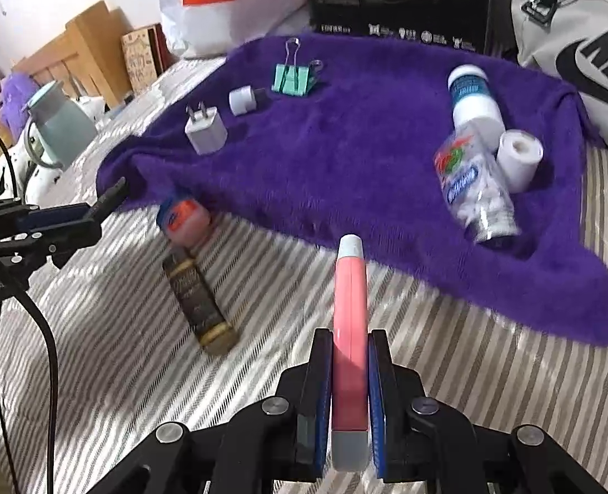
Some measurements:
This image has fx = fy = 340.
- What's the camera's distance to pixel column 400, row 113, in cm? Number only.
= 26
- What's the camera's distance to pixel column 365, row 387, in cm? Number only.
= 10
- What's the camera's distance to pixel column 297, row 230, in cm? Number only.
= 20
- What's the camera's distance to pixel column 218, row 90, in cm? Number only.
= 31
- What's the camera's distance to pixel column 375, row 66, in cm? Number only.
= 29
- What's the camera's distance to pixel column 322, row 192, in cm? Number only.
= 23
